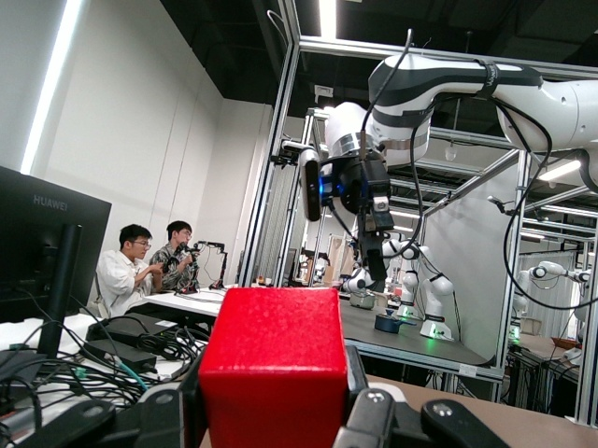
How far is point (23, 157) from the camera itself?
246.5cm

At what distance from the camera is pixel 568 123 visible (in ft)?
1.778

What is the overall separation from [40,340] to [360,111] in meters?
0.832

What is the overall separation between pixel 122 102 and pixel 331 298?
3.758 meters

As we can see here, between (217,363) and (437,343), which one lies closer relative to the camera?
(217,363)

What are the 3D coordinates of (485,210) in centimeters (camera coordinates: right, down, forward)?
(125.1, -12.0, 245.6)

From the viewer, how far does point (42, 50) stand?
2.482 metres

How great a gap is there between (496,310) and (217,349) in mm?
2197

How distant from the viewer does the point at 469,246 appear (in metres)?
2.618

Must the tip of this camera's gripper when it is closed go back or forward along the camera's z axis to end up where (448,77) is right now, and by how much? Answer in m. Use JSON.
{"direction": "forward", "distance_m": 0.374}

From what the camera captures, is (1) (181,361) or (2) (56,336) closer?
(2) (56,336)

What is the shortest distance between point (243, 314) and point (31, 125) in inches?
121.15

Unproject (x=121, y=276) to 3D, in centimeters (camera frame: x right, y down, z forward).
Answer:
(-135.1, 36.6, 270.2)

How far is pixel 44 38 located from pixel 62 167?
88.8 cm

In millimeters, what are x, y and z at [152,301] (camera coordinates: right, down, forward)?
(-837, 410, 2023)

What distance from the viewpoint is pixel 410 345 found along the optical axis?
2020 millimetres

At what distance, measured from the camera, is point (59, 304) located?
80.9cm

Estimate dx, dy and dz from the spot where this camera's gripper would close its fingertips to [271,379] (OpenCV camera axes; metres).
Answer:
(0.001, -0.014, -0.050)

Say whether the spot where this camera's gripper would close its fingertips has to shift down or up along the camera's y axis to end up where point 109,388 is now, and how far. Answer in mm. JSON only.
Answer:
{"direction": "down", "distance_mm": 273}

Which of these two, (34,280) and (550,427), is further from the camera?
(550,427)

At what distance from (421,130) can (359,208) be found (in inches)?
6.96

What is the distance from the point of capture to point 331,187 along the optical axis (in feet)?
2.028

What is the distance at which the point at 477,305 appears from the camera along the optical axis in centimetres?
225.2

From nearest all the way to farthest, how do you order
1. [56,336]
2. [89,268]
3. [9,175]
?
[9,175]
[56,336]
[89,268]

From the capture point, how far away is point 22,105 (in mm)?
2401

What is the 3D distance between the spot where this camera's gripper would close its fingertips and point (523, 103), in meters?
0.570

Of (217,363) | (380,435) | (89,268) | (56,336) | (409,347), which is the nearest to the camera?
(380,435)
